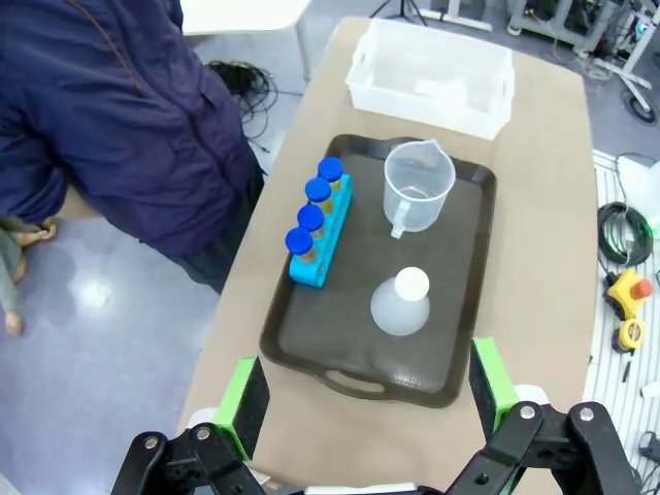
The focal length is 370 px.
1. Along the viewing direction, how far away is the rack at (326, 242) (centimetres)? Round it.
approx. 52 centimetres
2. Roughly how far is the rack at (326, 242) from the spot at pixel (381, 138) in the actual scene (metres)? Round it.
approx. 0.25 metres
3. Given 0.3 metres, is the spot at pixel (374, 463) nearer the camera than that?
no
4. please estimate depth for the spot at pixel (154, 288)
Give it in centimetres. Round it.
approx. 157 centimetres
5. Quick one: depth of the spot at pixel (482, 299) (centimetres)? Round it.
approx. 54 centimetres
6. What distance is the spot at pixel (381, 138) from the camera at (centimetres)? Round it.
approx. 64 centimetres
